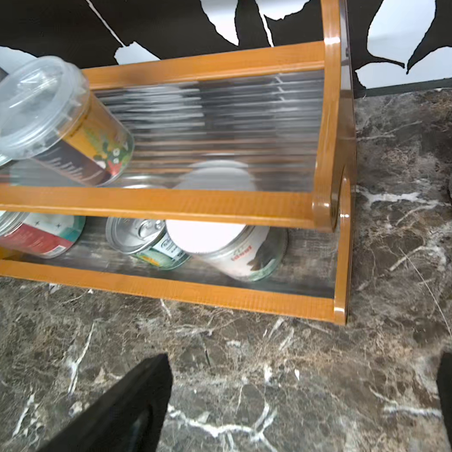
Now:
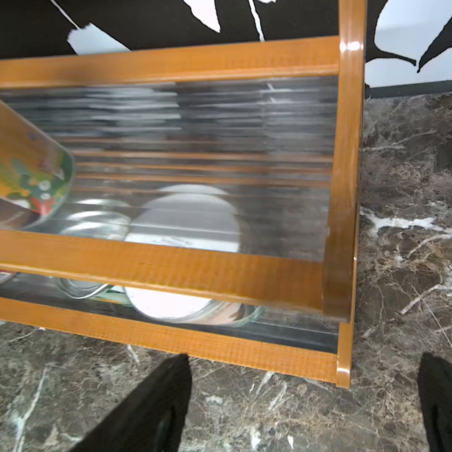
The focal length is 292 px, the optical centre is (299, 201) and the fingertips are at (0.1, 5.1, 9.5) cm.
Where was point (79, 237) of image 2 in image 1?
[139, 189]
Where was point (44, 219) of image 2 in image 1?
[112, 180]
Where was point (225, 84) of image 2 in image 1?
[244, 81]
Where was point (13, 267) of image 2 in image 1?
[91, 210]
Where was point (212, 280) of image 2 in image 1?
[237, 207]
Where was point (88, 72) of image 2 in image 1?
[142, 75]
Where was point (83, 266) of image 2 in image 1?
[144, 206]
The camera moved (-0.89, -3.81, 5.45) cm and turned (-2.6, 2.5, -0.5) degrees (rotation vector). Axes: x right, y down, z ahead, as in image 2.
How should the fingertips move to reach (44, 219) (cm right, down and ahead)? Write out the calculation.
In image 1: (112, 180)
Lens distortion: small
Without the rotation = (112, 180) rotated by (2.6, -2.5, 0.5) degrees = (93, 164)
Parallax in y = 164 − 219 = -55 px
Pixels from centre = 164 − 201 = -37 px
Depth = (focal length × move down − pixels from centre × move ahead) / parallax = (292 × (-3.81) − (-37) × 5.45) / (-55) = (-1112.52 − (-201.65)) / (-55) = -910.87 / (-55) = 16.6 cm
Right of the camera = (x − centre x) × depth / focal length = (44 − 299) × 16.6 / 292 = -14.5 cm
Down from the camera = (y − centre y) × depth / focal length = (219 − 201) × 16.6 / 292 = 1.0 cm
From the fingertips = (right, down, depth) − fingertips = (-14.5, 1.0, 16.6) − (0.1, 5.1, 9.5) = (-14.6, -4.1, 7.1) cm
Is that point where the fingertips would close? no
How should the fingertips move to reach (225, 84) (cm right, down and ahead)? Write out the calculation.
In image 1: (244, 81)
Lens distortion: small, but non-square pixels can throw off triangulation
Depth ≈ 18.7 cm
Right of the camera ≈ -4.8 cm
Down from the camera ≈ -7.0 cm
From the fingertips = (right, down, depth) − fingertips = (-4.8, -7.0, 18.7) − (0.1, 5.1, 9.5) = (-4.9, -12.1, 9.2) cm
Is that point where the fingertips would close? no
